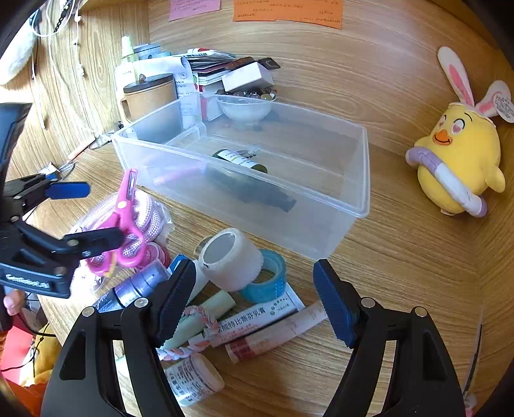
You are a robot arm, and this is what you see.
Q: I'm curious how wide the pale tape roll at pixel column 231, row 261 is.
1. 130 mm
2. 55 mm
3. 85 mm
4. 36 mm
A: 4.
Q: How far into the scene is the white tube at pixel column 263, row 341, counting from the camera?
1. 581 mm
2. 193 mm
3. 111 mm
4. 335 mm
A: 3.
Q: Distance of the pale tape roll at pixel column 231, row 261 from the lens?
1. 115 mm
2. 167 mm
A: 1.
